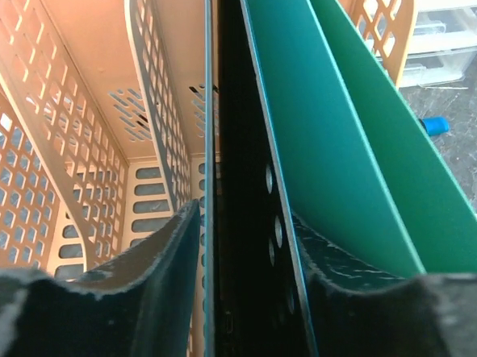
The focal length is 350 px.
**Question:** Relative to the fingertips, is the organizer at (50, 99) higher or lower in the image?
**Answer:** In the image, the organizer at (50, 99) appears higher than the fingertips.

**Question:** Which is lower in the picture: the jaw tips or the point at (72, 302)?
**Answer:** In the picture, the point at (72, 302) appears lower than the jaw tips.

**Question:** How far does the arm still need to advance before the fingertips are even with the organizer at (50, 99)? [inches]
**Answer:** 4.9 inches from the fingertips.

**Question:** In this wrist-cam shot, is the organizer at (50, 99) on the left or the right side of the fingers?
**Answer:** Left for the organizer at (50, 99).

